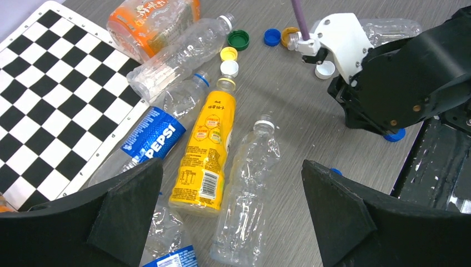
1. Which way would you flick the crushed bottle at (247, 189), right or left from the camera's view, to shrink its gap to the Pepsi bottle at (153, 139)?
left
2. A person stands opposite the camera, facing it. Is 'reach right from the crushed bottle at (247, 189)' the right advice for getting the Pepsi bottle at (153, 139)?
yes
